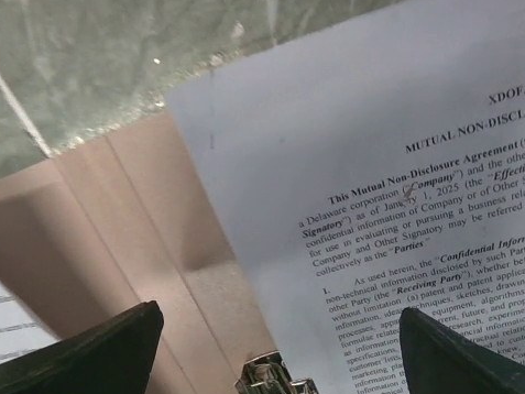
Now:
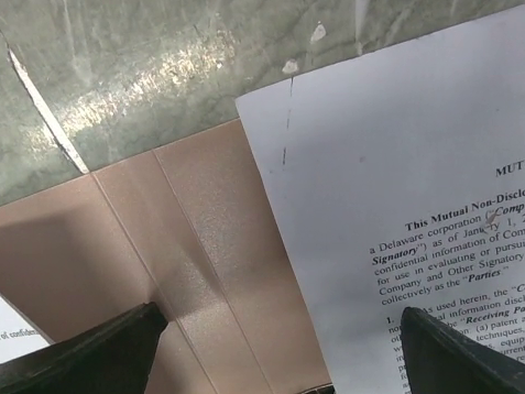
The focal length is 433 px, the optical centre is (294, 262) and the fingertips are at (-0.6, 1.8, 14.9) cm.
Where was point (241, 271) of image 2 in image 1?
[190, 246]
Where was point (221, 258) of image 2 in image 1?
[171, 234]
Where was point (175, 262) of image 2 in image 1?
[130, 238]
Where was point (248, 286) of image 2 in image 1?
[197, 260]
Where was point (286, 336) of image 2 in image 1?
[234, 306]
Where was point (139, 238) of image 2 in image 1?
[97, 215]
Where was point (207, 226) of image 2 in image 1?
[156, 204]
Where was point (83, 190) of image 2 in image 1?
[48, 172]
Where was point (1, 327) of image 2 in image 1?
out of view
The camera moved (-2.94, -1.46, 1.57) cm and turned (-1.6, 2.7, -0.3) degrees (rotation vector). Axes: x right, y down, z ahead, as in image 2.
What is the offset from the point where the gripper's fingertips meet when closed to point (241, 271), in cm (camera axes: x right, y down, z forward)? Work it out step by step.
Same point in image 1: (190, 246)
Lens distortion: small
Without the rotation = (190, 246) rotated by (1.6, -2.7, 0.3) degrees = (168, 233)
Shift in x = 168 − 241 = -73 px
Pixels from centre = 168 − 294 = -126 px
Depth = (focal length × move right − pixels from centre × move ahead) ÷ shift = (433 × (-2.94) − (-126) × 1.57) ÷ (-73) = (-1273.02 − (-197.82)) ÷ (-73) = -1075.2 ÷ (-73) = 14.7 cm
Right of the camera = (x − centre x) × depth ÷ focal length = (241 − 294) × 14.7 ÷ 433 = -1.8 cm
Down from the camera = (y − centre y) × depth ÷ focal length = (271 − 262) × 14.7 ÷ 433 = 0.3 cm
Offset = (right, down, depth) − fingertips = (-1.8, 0.3, 14.7) − (-0.6, 1.8, 14.9) = (-1.2, -1.5, -0.2) cm
Is that point where the fingertips would close? maybe
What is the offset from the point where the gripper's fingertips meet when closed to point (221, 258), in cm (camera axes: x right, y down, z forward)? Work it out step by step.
Same point in image 1: (171, 234)
Lens distortion: small
Without the rotation = (171, 234) rotated by (1.6, -2.7, 0.3) degrees = (149, 221)
Shift in x = 149 − 221 = -72 px
Pixels from centre = 149 − 294 = -145 px
Depth = (focal length × move right − pixels from centre × move ahead) ÷ shift = (433 × (-2.94) − (-145) × 1.57) ÷ (-72) = (-1273.02 − (-227.65)) ÷ (-72) = -1045.37 ÷ (-72) = 14.5 cm
Right of the camera = (x − centre x) × depth ÷ focal length = (221 − 294) × 14.5 ÷ 433 = -2.4 cm
Down from the camera = (y − centre y) × depth ÷ focal length = (258 − 262) × 14.5 ÷ 433 = -0.1 cm
Offset = (right, down, depth) − fingertips = (-2.4, -0.1, 14.5) − (-0.6, 1.8, 14.9) = (-1.8, -1.9, -0.4) cm
Is that point where the fingertips would close? maybe
